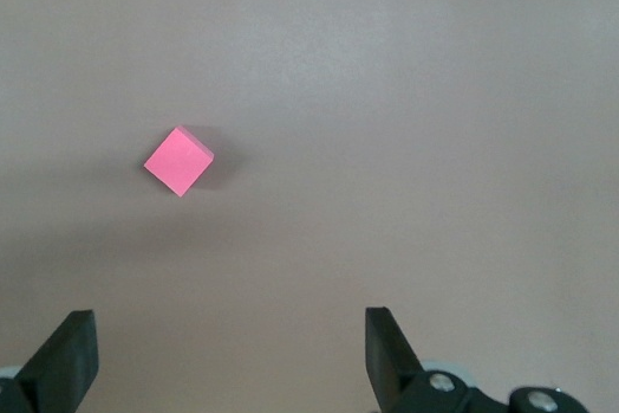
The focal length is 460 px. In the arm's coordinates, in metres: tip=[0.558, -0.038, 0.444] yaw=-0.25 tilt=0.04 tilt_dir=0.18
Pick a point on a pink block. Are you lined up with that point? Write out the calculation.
Pink block: pixel (182, 157)
Where the gripper would land: (240, 158)
Offset right in the image ≈ -0.069 m
Offset up in the image ≈ 0.010 m
Image right, in the arm's axes = (cos(yaw), sin(yaw)) = (cos(-0.25), sin(-0.25)) = (0.969, -0.247)
Image up, in the arm's axes = (-sin(yaw), cos(yaw)) = (0.247, 0.969)
Move = offset right × image right + offset up × image up = -0.069 × (0.969, -0.247) + 0.010 × (0.247, 0.969) = (-0.064, 0.027) m
New position = tip + move = (0.558, -0.038) + (-0.064, 0.027) = (0.494, -0.011) m
Distance to move = √((-0.064)² + 0.027²) = 0.069 m
Lined up (within 0.02 m)? 0.069 ≥ 0.02, so no
